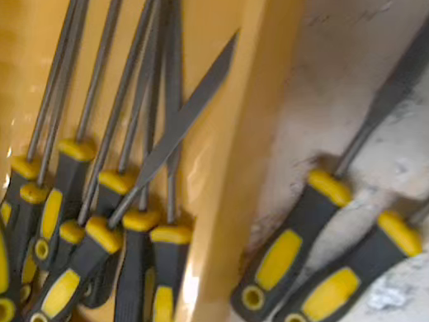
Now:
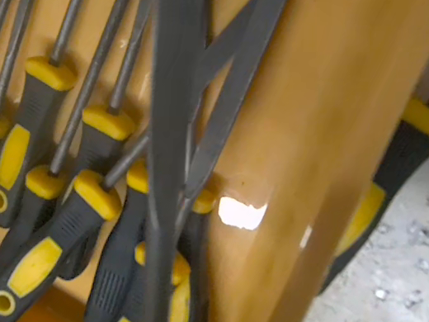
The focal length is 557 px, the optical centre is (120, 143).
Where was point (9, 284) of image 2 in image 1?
[42, 308]
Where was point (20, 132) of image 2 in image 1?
[56, 194]
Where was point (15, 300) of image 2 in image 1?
[47, 321]
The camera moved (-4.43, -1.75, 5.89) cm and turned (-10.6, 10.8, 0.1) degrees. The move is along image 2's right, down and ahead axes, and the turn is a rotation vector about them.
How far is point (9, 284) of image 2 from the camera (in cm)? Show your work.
Match in image 1: (42, 308)
Lens distortion: small, but non-square pixels can throw off triangulation
Depth by eye: about 18.2 cm
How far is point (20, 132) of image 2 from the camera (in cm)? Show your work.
Match in image 1: (56, 194)
Lens distortion: small
Corrected for the turn = (56, 194) rotated by (10.6, -10.8, -0.1) degrees = (-54, 91)
Disparity in x = -54 - 20 = -74 px
Pixels from centre = -54 - 120 = -174 px
Depth = (focal length * move right - pixels from centre * move ahead) / disparity = (557 * (-4.43) - (-174) * 5.89) / (-74) = (-2467.51 - (-1024.86)) / (-74) = -1442.65 / (-74) = 19.5 cm
